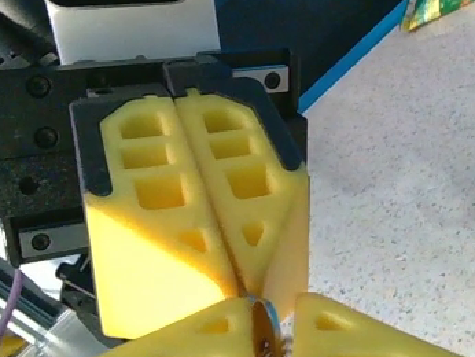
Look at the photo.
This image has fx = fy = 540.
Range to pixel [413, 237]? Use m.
0.42 meters
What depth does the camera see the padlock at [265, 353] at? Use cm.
9 centimeters
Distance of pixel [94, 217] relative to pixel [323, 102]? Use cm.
61 centimeters
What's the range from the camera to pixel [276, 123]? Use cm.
14 centimeters
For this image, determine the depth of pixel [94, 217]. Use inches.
4 inches
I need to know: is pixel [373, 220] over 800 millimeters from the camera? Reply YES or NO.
NO
